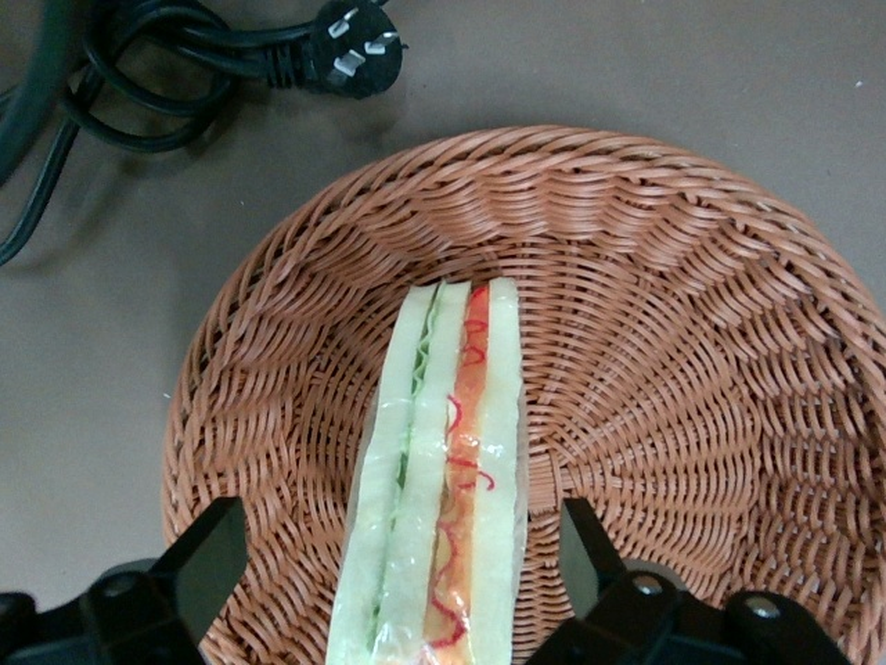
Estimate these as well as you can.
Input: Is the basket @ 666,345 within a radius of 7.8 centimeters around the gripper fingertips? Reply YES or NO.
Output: NO
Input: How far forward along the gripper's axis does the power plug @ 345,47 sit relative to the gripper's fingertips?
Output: 7.1 centimeters
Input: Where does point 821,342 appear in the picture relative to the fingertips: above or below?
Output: above
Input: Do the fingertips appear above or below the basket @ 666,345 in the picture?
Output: below
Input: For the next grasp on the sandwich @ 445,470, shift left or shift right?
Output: right
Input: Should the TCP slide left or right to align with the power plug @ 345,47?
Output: left
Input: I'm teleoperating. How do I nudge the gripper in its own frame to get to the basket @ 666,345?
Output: right: 10.9 centimeters / up: 3.8 centimeters / forward: 7.7 centimeters
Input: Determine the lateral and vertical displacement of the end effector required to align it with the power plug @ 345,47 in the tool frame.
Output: left: 2.7 centimeters / up: 15.6 centimeters
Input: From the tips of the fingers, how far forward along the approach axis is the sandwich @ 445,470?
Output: 0.8 centimeters
